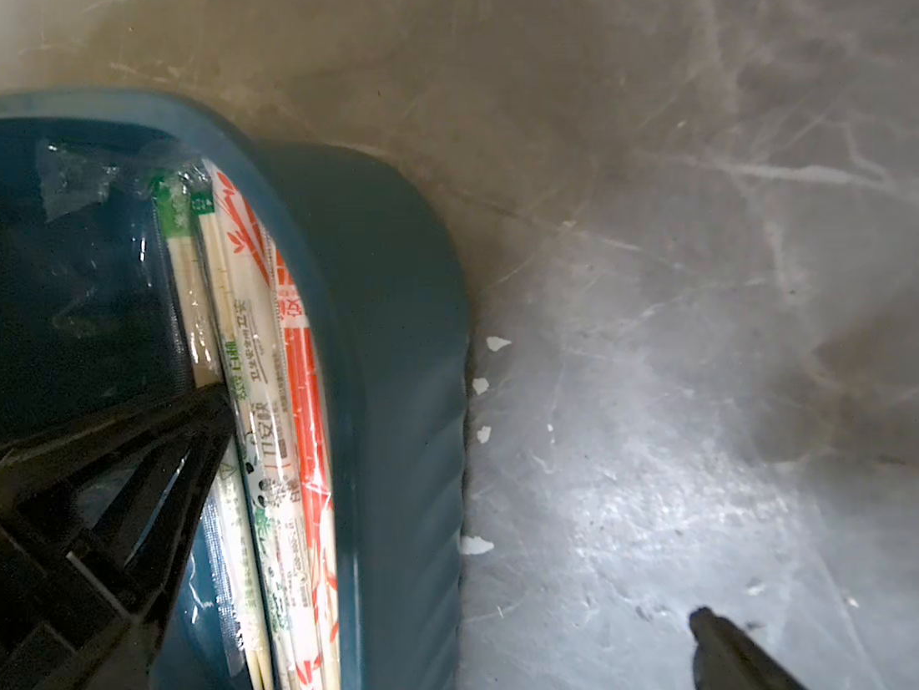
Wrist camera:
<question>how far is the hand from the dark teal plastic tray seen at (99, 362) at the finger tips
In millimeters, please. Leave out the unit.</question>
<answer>160</answer>
